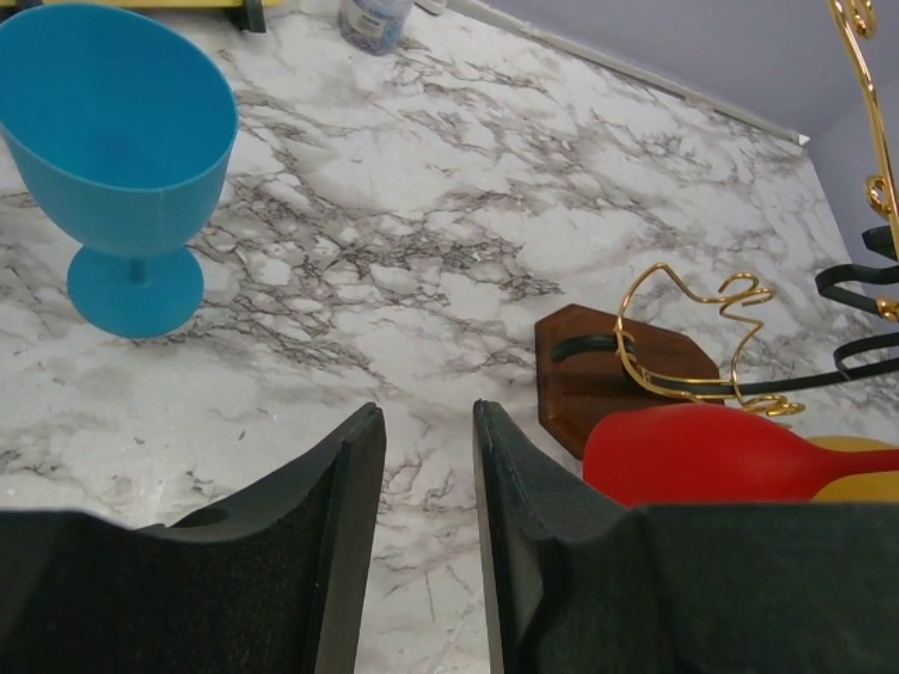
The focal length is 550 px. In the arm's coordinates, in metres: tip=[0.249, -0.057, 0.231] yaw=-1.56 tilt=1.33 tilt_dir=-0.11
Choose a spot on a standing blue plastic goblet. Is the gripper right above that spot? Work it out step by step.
Standing blue plastic goblet: at (128, 128)
Spot straight below the gripper: (278, 513)
Error right in the image: about -0.108 m
Error up in the image: about 0.155 m
Image right, in the arm's axes = (cos(yaw), sin(yaw)) = (cos(-1.56), sin(-1.56)) = (0.011, -1.000)
Image up, in the arm's axes = (-sin(yaw), cos(yaw)) = (1.000, 0.011)
Move = error right * image right + error up * image up = -0.108 * (0.011, -1.000) + 0.155 * (1.000, 0.011) = (0.154, 0.110) m
Target = tip + move = (0.249, -0.057) + (0.154, 0.110) = (0.403, 0.053) m
Length of the move = sqrt(0.154^2 + 0.110^2) = 0.189 m
Lined up (within 0.02 m)? 0.189 >= 0.02, so no
